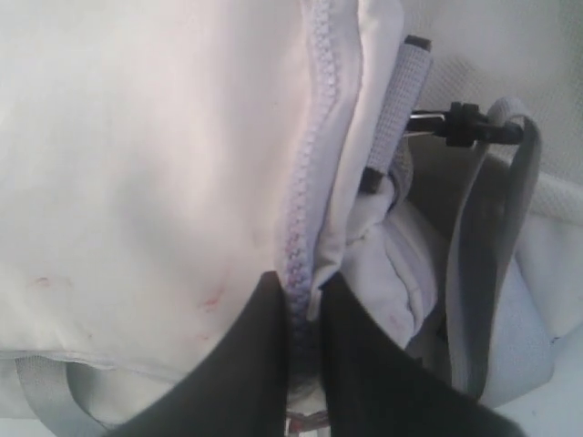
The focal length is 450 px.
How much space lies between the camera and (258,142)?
4.92 inches

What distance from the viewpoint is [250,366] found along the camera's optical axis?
77 mm

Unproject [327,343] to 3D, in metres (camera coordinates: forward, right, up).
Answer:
(0.096, 0.008, -0.031)

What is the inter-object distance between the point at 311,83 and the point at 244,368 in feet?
0.224

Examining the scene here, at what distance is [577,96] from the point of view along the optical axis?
7.62 inches

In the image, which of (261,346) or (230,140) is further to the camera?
(230,140)

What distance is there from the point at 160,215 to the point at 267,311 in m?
0.070

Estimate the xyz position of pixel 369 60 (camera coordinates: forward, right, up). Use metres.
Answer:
(0.108, 0.019, 0.033)

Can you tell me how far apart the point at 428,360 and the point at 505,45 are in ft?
0.468

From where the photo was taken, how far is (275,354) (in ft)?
0.290

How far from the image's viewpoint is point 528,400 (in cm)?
19.8

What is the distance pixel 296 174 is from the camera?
4.13 inches

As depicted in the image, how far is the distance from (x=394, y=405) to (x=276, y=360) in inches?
1.26

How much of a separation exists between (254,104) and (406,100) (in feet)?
0.136

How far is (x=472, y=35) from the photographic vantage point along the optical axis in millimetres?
207

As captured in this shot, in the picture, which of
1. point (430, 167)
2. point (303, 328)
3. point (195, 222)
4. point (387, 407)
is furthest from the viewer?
point (430, 167)

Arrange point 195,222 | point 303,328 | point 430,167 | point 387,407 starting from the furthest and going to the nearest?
point 430,167 > point 195,222 > point 303,328 > point 387,407

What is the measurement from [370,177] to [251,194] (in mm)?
33

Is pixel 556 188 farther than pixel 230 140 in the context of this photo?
Yes

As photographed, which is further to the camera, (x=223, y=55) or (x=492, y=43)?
(x=492, y=43)

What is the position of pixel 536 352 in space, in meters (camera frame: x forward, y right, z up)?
(0.172, 0.093, -0.059)

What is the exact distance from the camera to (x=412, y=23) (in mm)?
213

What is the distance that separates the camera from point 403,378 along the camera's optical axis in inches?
2.77
